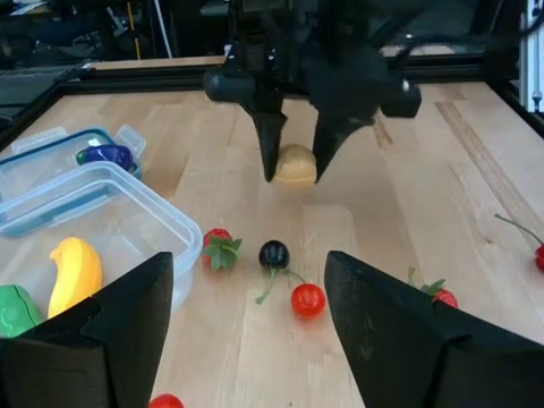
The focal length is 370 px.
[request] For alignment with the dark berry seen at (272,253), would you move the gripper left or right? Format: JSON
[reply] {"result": "right"}
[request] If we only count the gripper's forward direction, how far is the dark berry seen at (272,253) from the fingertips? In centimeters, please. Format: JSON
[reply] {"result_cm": 17.7}
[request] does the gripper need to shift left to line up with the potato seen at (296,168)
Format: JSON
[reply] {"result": false}
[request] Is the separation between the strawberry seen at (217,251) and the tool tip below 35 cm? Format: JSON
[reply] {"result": true}
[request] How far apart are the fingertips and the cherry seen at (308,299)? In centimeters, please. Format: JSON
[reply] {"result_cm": 17.4}
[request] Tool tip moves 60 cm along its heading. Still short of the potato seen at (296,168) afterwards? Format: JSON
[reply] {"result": false}
